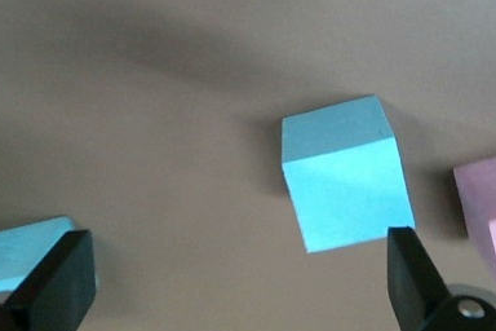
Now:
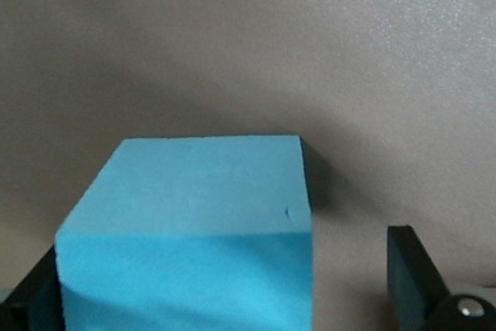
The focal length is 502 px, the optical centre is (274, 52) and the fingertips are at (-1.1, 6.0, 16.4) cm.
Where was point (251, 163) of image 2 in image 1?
[355, 114]
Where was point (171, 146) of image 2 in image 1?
[310, 116]
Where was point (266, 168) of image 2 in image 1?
[364, 115]
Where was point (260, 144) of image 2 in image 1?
[356, 103]
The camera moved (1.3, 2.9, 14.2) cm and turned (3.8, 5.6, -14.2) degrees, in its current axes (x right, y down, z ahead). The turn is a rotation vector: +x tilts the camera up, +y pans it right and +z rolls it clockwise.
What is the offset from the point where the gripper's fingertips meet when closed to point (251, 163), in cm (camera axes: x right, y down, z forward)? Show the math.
In image 1: (355, 114)
Lens distortion: small
Corrected for the turn = (355, 114) rotated by (-3.8, -5.6, 14.2) degrees = (285, 159)
Disparity in x = 285 - 251 = 34 px
Pixels from centre = 285 - 274 = 11 px
Depth = (focal length * move right - pixels from centre * move ahead) / disparity = (502 * 1.3 - 11 * 14.2) / 34 = (652.6 - 156.2) / 34 = 496.4 / 34 = 14.6 cm
Right of the camera = (x - centre x) * depth / focal length = (251 - 274) * 14.6 / 502 = -0.7 cm
Down from the camera = (y - centre y) * depth / focal length = (163 - 52) * 14.6 / 502 = 3.2 cm
From the fingertips = (right, down, depth) - fingertips = (-0.7, 3.2, 14.6) - (-1.1, 6.0, 16.4) = (0.4, -2.8, -1.8) cm
Between the fingers? no
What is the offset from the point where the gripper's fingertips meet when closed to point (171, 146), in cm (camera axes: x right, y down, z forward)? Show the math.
In image 1: (310, 116)
Lens distortion: small
Corrected for the turn = (310, 116) rotated by (-3.8, -5.6, 14.2) degrees = (240, 151)
Disparity in x = 240 - 171 = 69 px
Pixels from centre = 240 - 274 = -34 px
Depth = (focal length * move right - pixels from centre * move ahead) / disparity = (502 * 1.3 - (-34) * 14.2) / 69 = (652.6 - (-482.8)) / 69 = 1135.4 / 69 = 16.5 cm
Right of the camera = (x - centre x) * depth / focal length = (171 - 274) * 16.5 / 502 = -3.4 cm
Down from the camera = (y - centre y) * depth / focal length = (146 - 52) * 16.5 / 502 = 3.1 cm
From the fingertips = (right, down, depth) - fingertips = (-3.4, 3.1, 16.5) - (-1.1, 6.0, 16.4) = (-2.3, -2.9, 0.1) cm
Between the fingers? no
